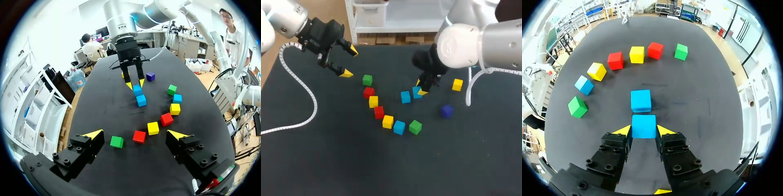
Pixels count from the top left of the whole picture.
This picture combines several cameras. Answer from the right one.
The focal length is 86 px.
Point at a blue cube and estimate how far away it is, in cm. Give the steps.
Position in the image: (643, 125)
Opposite edges: (631, 126), (656, 126)
Size in the image = 656 - 631 = 25 px
Actual size ~ 2.8 cm
Depth = focal length * actual size / size in the image = 86 * 2.8 / 25 = 9.6 cm
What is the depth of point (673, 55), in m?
0.209
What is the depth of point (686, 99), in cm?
16.2
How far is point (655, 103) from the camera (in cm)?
15.9
